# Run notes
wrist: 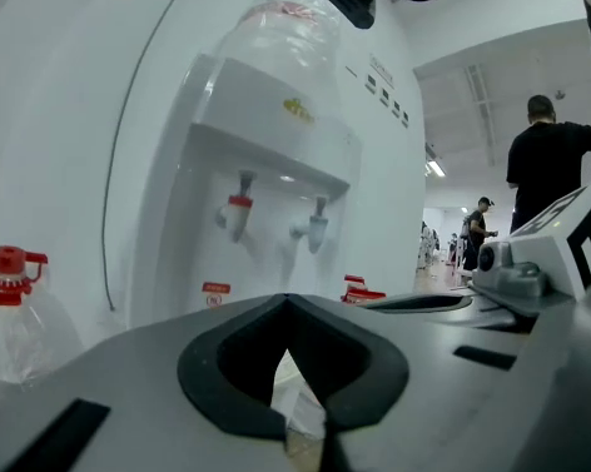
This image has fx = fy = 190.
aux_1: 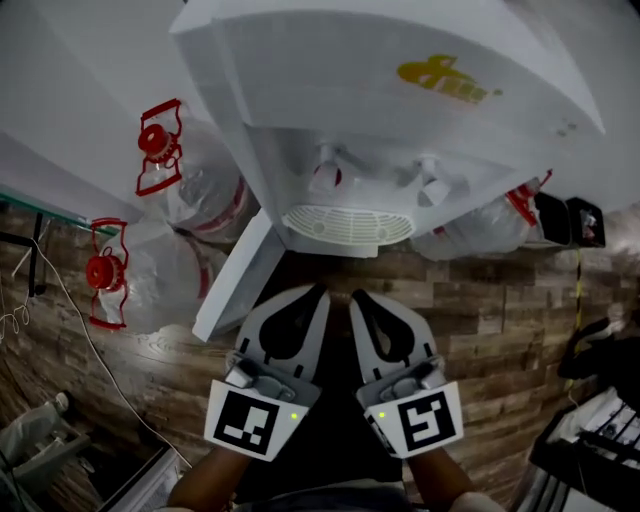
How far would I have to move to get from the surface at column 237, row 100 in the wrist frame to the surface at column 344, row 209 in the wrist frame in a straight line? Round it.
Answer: approx 22cm
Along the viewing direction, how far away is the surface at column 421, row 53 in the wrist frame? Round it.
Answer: Roughly 99cm from the viewpoint.
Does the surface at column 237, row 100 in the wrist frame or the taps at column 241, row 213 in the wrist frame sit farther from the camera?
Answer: The taps at column 241, row 213 in the wrist frame is farther.
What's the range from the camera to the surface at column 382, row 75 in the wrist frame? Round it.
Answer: Close to 74cm.
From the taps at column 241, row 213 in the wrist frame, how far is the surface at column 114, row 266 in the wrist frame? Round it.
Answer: Around 33cm, point to point.
